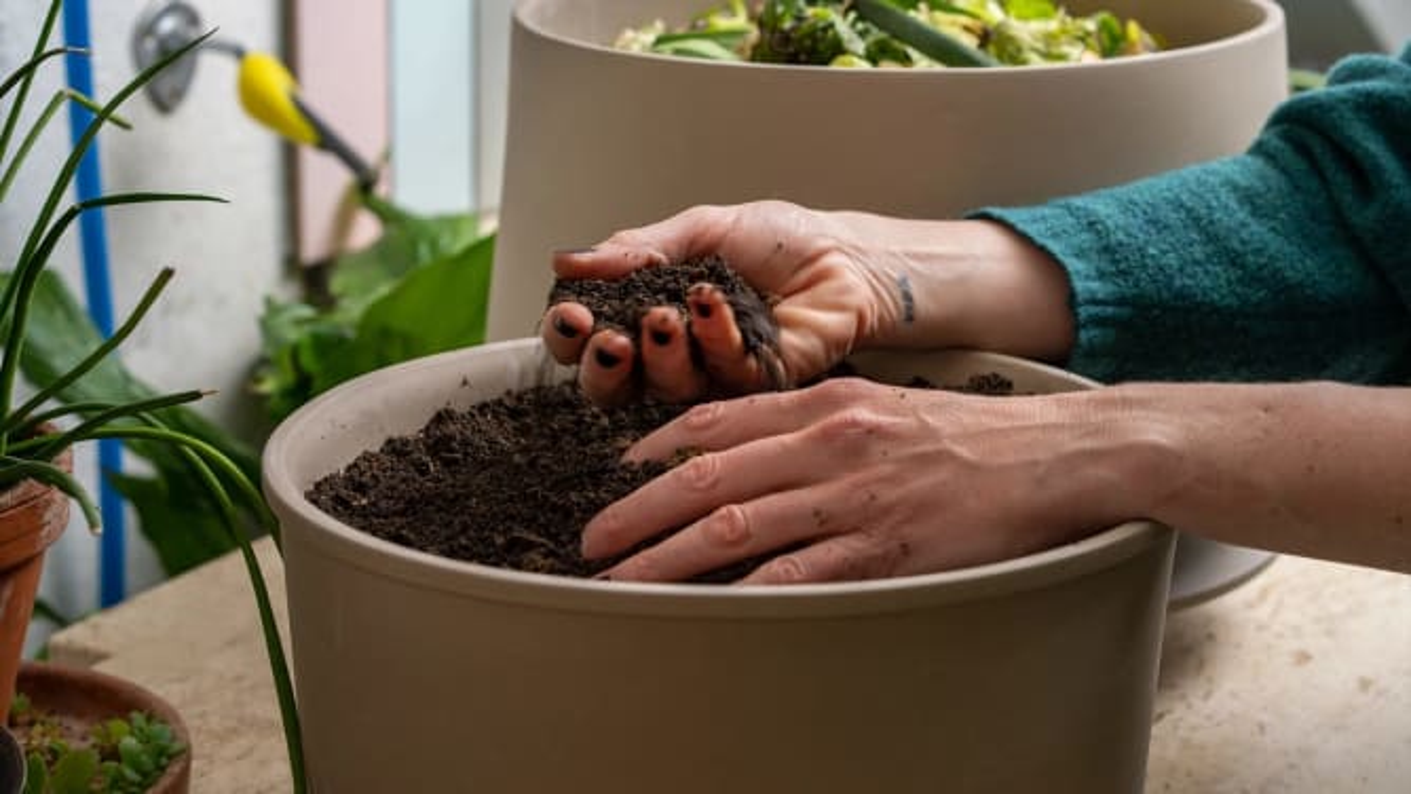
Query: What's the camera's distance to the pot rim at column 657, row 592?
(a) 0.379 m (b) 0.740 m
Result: b
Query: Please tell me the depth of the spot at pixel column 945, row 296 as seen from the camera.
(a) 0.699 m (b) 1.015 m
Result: b
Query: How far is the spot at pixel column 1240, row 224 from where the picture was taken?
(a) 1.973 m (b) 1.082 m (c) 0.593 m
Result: b
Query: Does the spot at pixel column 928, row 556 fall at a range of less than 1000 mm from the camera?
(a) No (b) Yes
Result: b
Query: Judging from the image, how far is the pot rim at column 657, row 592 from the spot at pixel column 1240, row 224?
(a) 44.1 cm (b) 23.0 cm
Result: a
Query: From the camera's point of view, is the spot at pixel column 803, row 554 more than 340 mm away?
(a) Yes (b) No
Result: a
